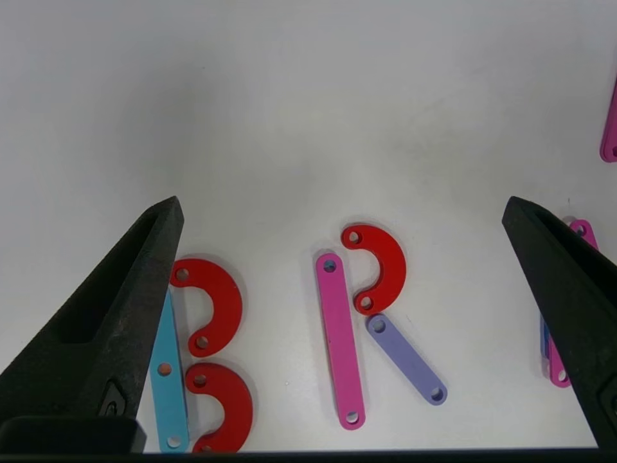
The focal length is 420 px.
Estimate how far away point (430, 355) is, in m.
0.324
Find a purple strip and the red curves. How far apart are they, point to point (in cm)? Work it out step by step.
Purple strip: at (408, 359), depth ≈ 31.7 cm
Red curves: at (219, 305), depth ≈ 29.6 cm
Gap across the image ≈ 14.7 cm
Depth gap = 31.7 − 29.6 = 2.1 cm
Straight-line distance = √(gap across the image² + depth gap²) = √(14.7² + 2.1²) = 14.8 cm
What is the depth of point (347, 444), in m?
0.312
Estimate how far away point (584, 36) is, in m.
0.358
